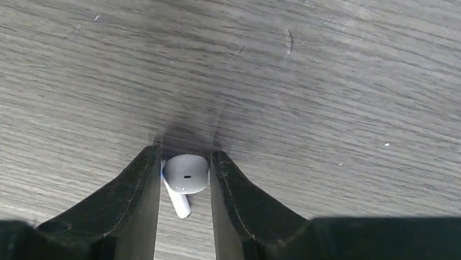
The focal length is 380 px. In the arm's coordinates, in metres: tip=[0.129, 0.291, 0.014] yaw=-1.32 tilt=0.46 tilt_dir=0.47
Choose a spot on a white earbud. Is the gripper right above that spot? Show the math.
White earbud: pixel (185, 172)
Spot straight below the gripper: (183, 158)
Error right in the picture ≈ 0.001 m
Error up in the picture ≈ -0.003 m
Picture right, in the arm's axes = (cos(yaw), sin(yaw)) = (cos(-1.32), sin(-1.32)) = (0.248, -0.969)
Picture up, in the arm's axes = (-sin(yaw), cos(yaw)) = (0.969, 0.248)
Move = error right × picture right + error up × picture up = 0.001 × (0.248, -0.969) + (-0.003) × (0.969, 0.248) = (-0.003, -0.002) m
Target = tip + move = (0.129, 0.291) + (-0.003, -0.002) = (0.126, 0.289) m
Length of the move = √((-0.003)² + (-0.002)²) = 0.004 m
Lined up (within 0.02 m)? 0.004 < 0.02, so yes
